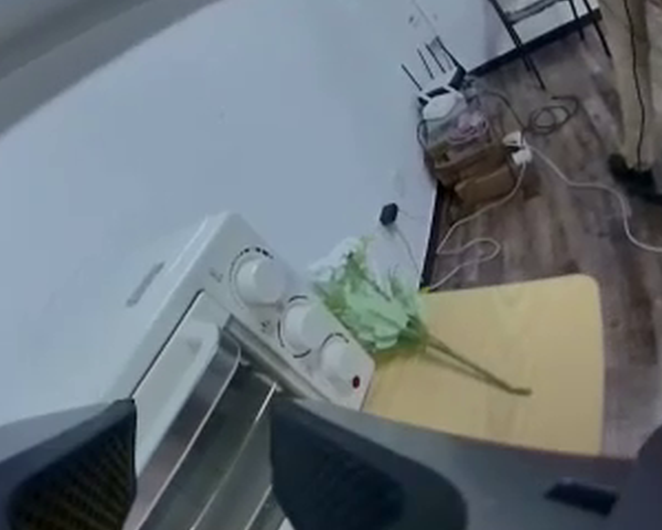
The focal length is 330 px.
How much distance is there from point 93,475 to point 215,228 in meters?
0.218

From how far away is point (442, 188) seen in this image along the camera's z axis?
1.795m

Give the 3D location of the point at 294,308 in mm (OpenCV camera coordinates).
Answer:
(-31, 39, 301)

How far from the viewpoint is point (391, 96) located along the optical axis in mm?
1635

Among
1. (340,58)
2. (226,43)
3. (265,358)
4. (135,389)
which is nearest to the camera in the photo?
(135,389)

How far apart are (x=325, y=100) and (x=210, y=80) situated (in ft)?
1.649

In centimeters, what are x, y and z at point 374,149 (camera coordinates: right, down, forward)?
(18.8, -46.0, 135.0)

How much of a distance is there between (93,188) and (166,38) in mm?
490

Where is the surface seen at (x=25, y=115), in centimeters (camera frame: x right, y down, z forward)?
(-54.2, -28.1, 40.0)

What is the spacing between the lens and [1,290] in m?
0.353

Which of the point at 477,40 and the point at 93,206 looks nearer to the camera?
the point at 93,206

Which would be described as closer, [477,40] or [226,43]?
[226,43]

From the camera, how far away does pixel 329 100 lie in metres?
1.179

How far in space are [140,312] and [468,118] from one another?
1.685 metres

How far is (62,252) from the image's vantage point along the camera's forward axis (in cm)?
44.3

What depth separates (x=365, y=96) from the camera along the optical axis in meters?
1.399

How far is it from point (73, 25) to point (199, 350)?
81.1cm

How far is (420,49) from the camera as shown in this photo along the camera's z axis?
74.24 inches

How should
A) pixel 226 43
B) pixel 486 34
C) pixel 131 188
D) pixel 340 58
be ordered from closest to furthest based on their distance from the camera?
pixel 131 188 → pixel 226 43 → pixel 340 58 → pixel 486 34

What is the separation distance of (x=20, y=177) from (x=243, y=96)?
2.100ft

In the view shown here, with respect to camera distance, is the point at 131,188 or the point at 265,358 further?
the point at 131,188

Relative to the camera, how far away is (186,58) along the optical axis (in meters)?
0.717

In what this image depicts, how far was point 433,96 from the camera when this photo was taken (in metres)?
1.748
